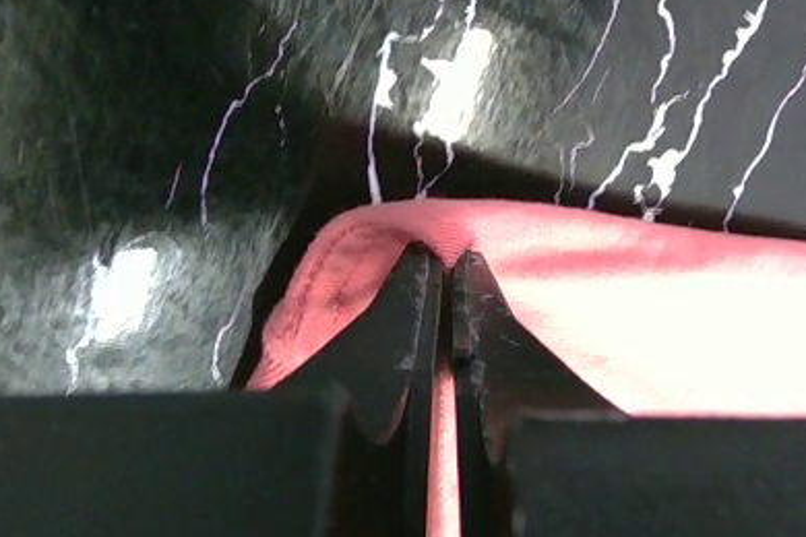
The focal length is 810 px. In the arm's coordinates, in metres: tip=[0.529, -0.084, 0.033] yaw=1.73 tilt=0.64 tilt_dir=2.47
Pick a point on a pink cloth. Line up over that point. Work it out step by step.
Pink cloth: pixel (734, 323)
Going straight down, the gripper lands at: (425, 243)
Gap right in the picture ≈ 0.088 m
Gap up in the picture ≈ -0.049 m
Picture right, in the arm's axes = (cos(yaw), sin(yaw)) = (cos(1.73), sin(1.73)) = (-0.159, 0.987)
Picture up, in the arm's axes = (-sin(yaw), cos(yaw)) = (-0.987, -0.159)
Move = gap right × picture right + gap up × picture up = 0.088 × (-0.159, 0.987) + (-0.049) × (-0.987, -0.159) = (0.034, 0.095) m
Goal = tip + move = (0.529, -0.084) + (0.034, 0.095) = (0.563, 0.011) m
Distance to move = √(0.034² + 0.095²) = 0.101 m
Lined up to begin with (within 0.02 m)? 0.101 ≥ 0.02, so no
